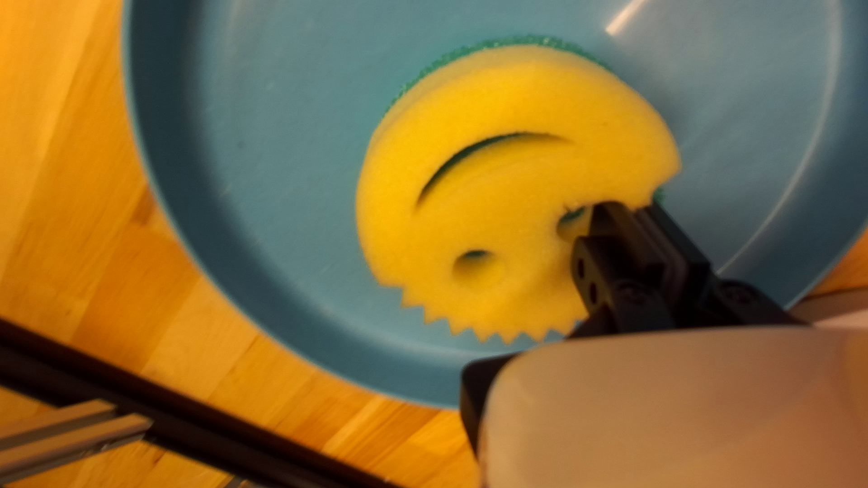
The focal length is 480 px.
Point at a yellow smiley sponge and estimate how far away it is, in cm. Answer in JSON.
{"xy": [520, 138], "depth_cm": 14.0}
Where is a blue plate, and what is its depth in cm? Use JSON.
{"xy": [266, 78], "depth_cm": 16.4}
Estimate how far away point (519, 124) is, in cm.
13.1
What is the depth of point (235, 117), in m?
0.171
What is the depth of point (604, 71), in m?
0.128
